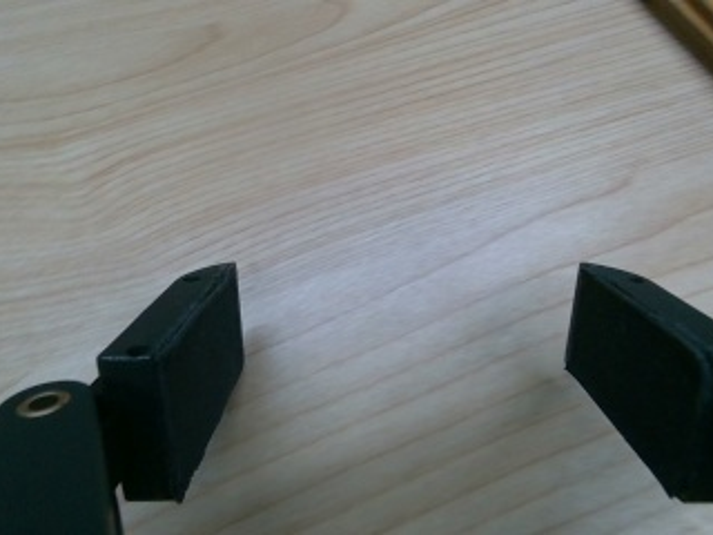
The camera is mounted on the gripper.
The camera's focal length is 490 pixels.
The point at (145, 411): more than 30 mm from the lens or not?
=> Yes
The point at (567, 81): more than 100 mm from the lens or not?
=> Yes
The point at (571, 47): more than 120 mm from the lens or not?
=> Yes
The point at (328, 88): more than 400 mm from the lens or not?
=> No
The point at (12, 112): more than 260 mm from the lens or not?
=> No
